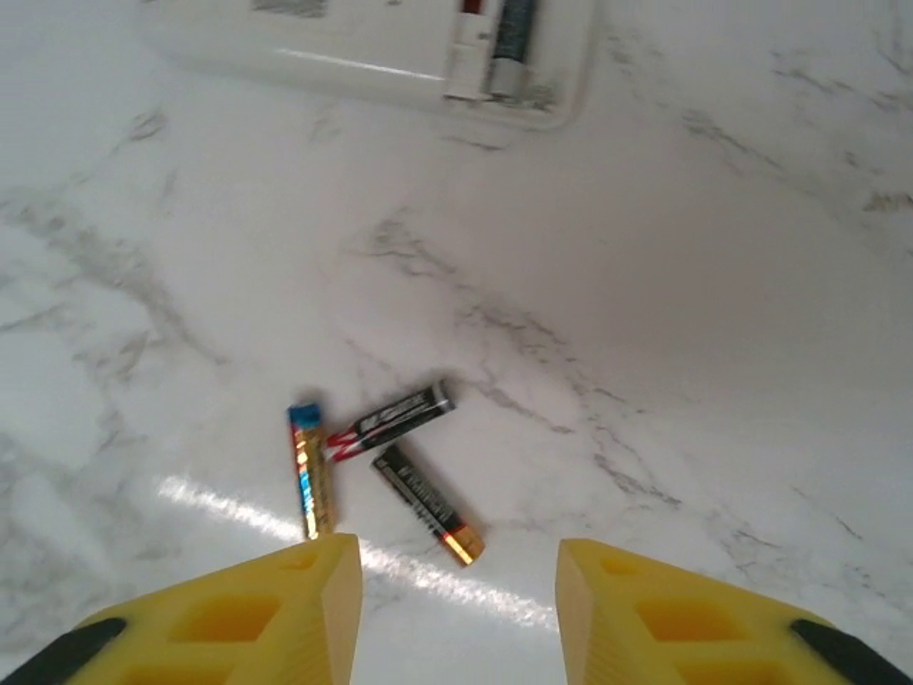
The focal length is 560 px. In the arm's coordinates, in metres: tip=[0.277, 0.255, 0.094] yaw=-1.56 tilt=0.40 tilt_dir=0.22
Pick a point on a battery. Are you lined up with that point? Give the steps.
Battery: at (397, 470)
Where the gripper would land: (483, 453)
Gap right in the image ≈ -0.026 m
Gap up in the image ≈ -0.004 m
Image right, in the arm's axes = (cos(yaw), sin(yaw)) = (cos(-1.56), sin(-1.56)) = (0.011, -1.000)
Image up, in the arm's axes = (-sin(yaw), cos(yaw)) = (1.000, 0.011)
Move = gap right × image right + gap up × image up = -0.026 × (0.011, -1.000) + (-0.004) × (1.000, 0.011) = (-0.004, 0.026) m
New position = tip + move = (0.277, 0.255) + (-0.004, 0.026) = (0.273, 0.281) m
Length of the move = √((-0.004)² + 0.026²) = 0.026 m
Lined up (within 0.02 m)? 0.026 ≥ 0.02, so no
